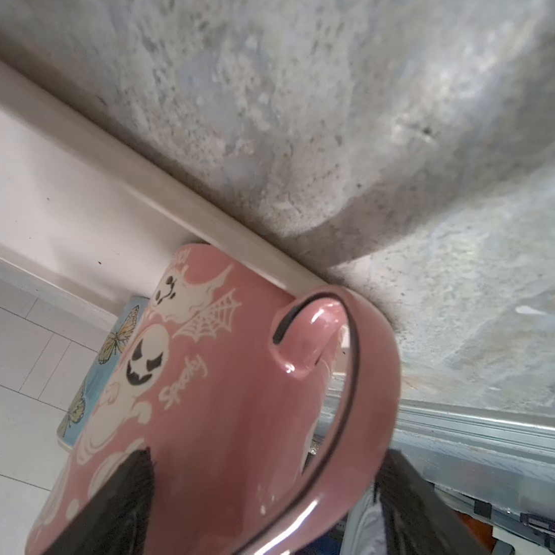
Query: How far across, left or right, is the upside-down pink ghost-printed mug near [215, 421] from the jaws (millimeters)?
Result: 13 millimeters left
